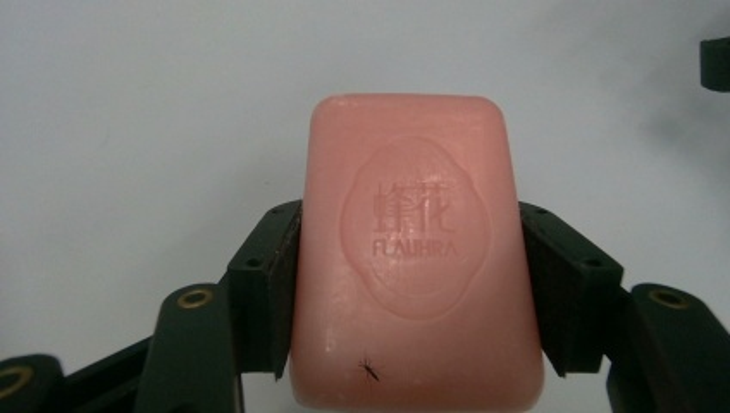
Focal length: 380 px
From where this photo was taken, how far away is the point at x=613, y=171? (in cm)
17.7 centimetres

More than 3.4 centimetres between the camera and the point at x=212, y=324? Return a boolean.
true

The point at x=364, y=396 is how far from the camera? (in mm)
71 millimetres

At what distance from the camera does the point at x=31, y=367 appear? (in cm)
5.4 centimetres

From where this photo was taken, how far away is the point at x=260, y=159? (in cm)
17.3 centimetres

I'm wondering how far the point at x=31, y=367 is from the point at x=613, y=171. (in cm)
21.1 centimetres

